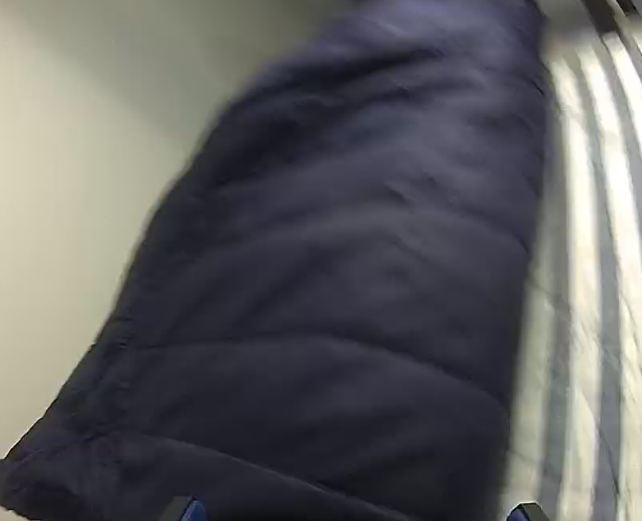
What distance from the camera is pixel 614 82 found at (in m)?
0.22

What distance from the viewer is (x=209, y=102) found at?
0.62 metres

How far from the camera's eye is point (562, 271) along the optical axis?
6.57 inches

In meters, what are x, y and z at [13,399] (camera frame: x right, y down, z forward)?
(-0.294, 0.114, 0.383)

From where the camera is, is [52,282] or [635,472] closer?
[635,472]

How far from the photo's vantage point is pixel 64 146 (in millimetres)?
465

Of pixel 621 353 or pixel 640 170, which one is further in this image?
pixel 640 170

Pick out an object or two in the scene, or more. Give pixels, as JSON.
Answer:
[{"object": "jacket", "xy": [346, 295]}]

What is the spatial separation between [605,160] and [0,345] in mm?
483

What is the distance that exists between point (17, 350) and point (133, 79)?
33.7 centimetres

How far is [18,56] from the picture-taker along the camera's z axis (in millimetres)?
427

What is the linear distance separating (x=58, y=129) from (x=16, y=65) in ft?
0.31

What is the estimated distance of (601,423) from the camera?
12.1 centimetres

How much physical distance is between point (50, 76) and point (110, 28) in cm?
10.7

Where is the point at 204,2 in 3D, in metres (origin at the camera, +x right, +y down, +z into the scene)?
(-0.169, -0.385, 0.631)

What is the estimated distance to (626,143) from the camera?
0.602 feet

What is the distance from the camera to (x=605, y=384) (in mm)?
127

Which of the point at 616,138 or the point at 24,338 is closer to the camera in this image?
the point at 616,138
